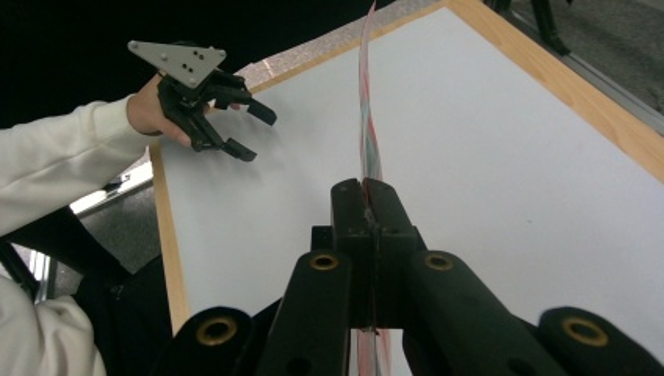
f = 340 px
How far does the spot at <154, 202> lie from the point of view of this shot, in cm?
approx. 129.1 centimeters
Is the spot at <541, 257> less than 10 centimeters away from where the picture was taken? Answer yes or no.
no
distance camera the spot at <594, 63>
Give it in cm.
approx. 120.7 centimeters
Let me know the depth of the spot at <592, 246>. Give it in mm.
approx. 327 millimeters
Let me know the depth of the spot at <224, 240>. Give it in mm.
approx. 412 millimeters
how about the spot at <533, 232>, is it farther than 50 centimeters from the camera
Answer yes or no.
no
